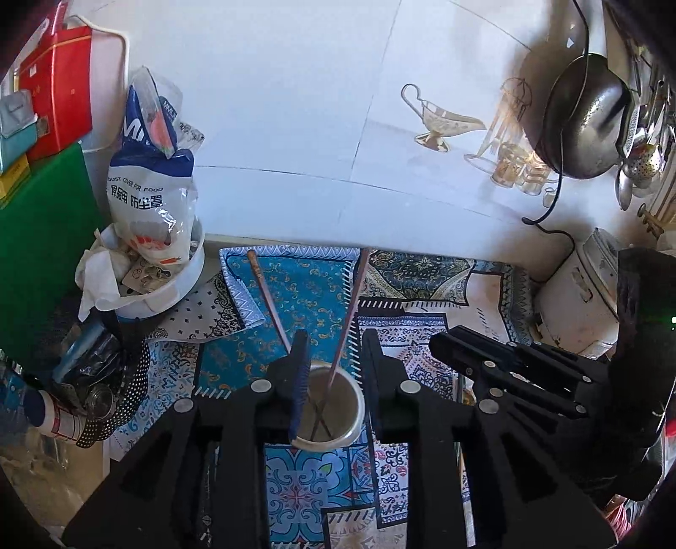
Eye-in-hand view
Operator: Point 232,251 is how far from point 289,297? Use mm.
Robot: 118 millimetres
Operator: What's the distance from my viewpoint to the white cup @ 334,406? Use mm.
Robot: 245 millimetres
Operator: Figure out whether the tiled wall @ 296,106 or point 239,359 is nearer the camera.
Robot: the tiled wall @ 296,106
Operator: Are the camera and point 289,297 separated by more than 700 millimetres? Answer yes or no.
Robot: no
